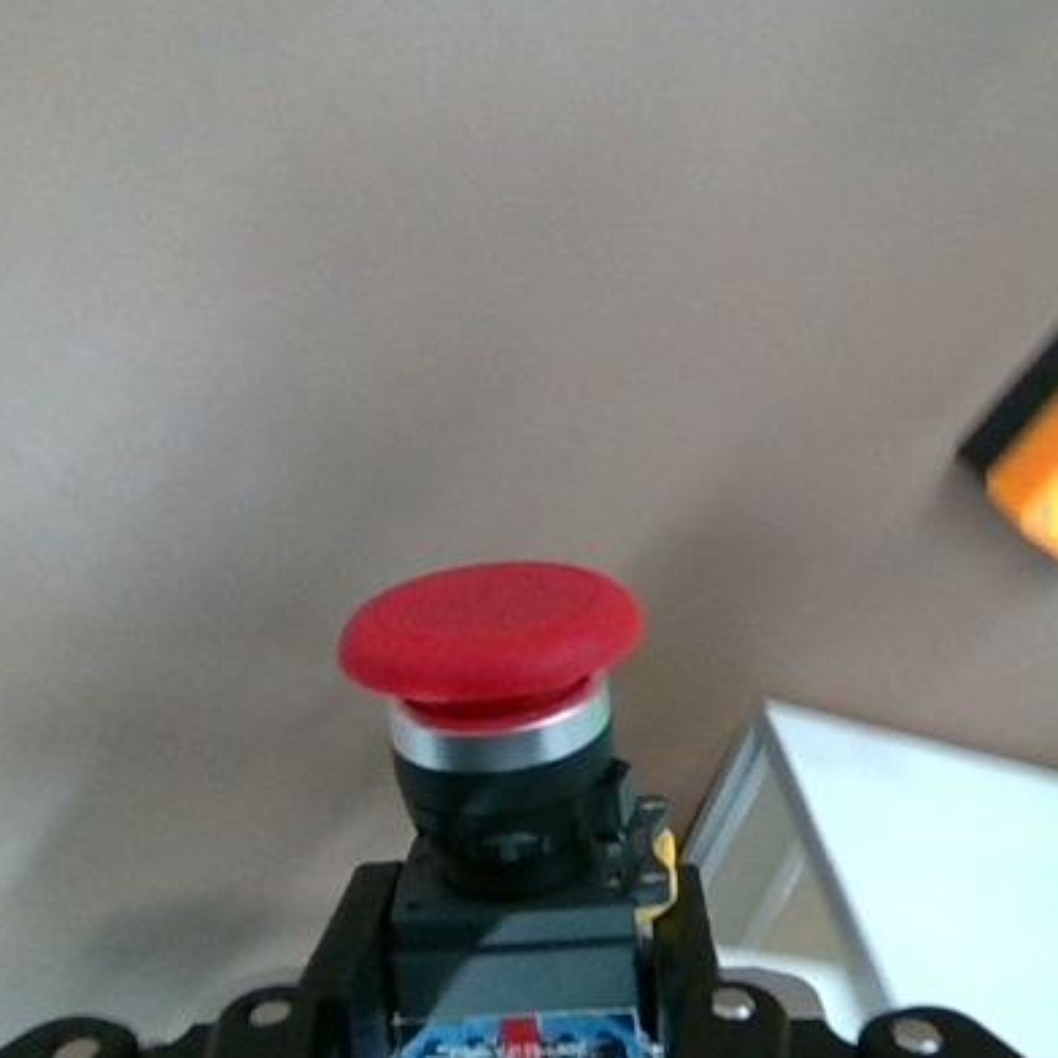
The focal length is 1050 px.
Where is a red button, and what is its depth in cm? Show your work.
Position in the image: (495, 641)
Opposite edges: (341, 643), (632, 643)
Size in the image = 632 − 341 = 291 px
Actual size ≈ 3.9 cm
Depth = focal length × actual size / size in the image = 1050 × 3.9 / 291 = 14.1 cm
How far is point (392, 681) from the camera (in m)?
0.134
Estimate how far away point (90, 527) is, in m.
0.415
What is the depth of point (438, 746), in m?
0.133
